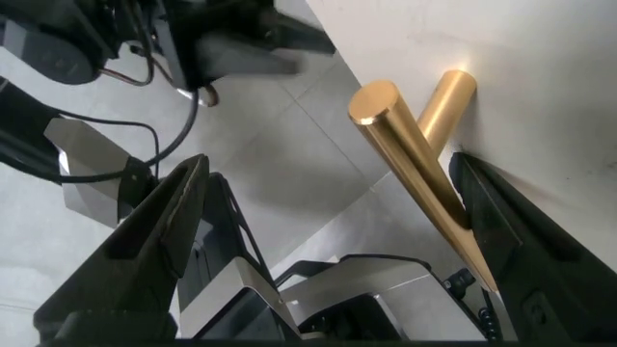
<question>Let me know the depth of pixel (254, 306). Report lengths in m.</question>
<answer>0.361 m.</answer>
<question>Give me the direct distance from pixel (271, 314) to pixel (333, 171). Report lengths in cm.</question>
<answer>51.5 cm.</answer>
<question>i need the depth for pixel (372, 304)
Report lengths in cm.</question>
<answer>54.9 cm.</answer>
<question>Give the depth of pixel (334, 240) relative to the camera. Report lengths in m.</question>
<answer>0.926 m.</answer>
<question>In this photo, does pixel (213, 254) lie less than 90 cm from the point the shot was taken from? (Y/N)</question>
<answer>Y.</answer>
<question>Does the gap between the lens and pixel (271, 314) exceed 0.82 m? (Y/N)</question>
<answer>N.</answer>
